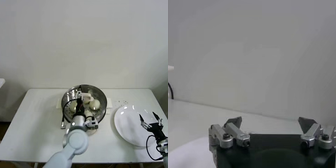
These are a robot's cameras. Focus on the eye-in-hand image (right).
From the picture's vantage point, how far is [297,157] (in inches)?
4.83

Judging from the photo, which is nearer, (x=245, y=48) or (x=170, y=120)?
(x=170, y=120)

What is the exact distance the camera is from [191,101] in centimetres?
65.3

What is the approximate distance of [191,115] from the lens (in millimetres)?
541

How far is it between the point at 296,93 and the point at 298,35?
0.21 m

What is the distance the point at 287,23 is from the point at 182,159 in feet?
1.63

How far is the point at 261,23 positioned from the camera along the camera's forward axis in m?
0.54

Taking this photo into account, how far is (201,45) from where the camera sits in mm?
596

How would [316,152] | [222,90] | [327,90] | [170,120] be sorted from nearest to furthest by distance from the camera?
[316,152]
[170,120]
[327,90]
[222,90]

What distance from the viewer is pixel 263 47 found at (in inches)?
21.67

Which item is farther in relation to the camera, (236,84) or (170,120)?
(236,84)

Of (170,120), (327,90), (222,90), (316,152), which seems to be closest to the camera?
(316,152)

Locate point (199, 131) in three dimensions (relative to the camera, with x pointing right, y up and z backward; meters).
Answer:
(-0.154, -0.140, -0.449)

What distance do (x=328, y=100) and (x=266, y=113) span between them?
248mm

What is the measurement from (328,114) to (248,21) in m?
0.47

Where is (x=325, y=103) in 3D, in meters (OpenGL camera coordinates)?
(0.282, -0.076, -0.549)

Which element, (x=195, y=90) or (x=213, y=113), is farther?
(x=195, y=90)

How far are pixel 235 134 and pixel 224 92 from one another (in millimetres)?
473

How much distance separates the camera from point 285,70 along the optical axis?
55.2 cm

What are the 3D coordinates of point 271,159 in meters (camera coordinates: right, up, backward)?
(0.016, -0.062, -0.122)

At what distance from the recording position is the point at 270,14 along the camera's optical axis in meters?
0.52

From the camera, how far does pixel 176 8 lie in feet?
1.92

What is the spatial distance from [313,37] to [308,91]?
0.20 m
